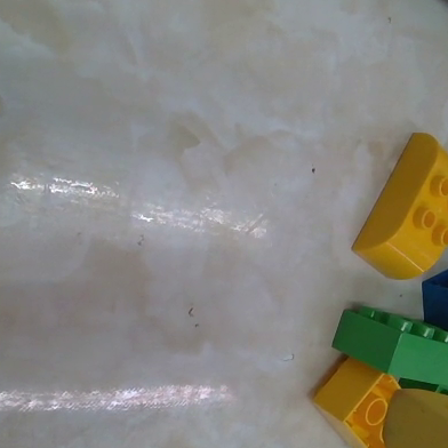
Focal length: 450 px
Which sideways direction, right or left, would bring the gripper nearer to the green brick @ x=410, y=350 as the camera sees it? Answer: right
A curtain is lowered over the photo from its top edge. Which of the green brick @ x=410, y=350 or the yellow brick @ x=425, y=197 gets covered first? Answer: the yellow brick
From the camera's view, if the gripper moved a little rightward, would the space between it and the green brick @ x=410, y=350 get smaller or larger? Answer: smaller
